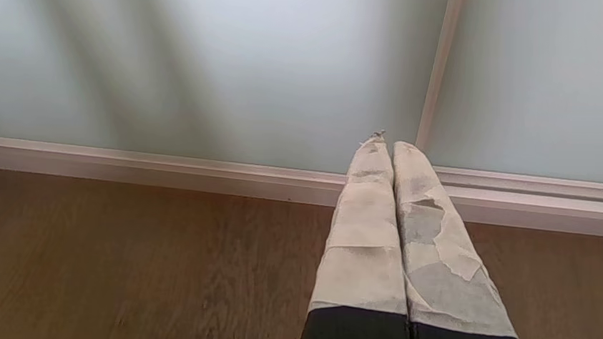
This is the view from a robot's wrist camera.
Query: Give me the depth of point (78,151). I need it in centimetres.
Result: ~86.2 centimetres
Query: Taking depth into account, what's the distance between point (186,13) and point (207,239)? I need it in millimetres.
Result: ~402 millimetres
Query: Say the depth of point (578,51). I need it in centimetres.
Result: ~50.5 centimetres
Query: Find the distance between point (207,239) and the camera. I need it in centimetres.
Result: ~82.5 centimetres
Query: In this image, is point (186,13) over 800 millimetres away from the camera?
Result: no
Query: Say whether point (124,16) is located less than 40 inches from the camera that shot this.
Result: yes
